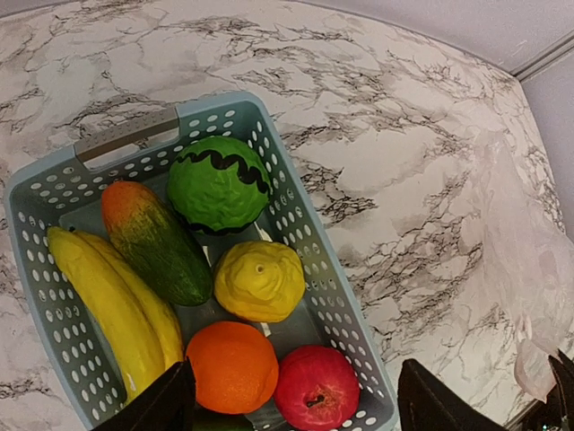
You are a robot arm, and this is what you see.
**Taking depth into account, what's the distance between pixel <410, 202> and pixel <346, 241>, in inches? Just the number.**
4.2

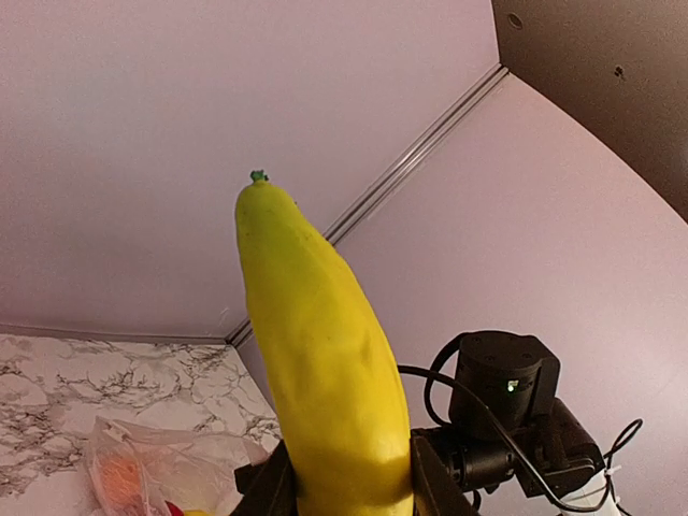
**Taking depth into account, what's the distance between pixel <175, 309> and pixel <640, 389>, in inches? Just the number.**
36.2

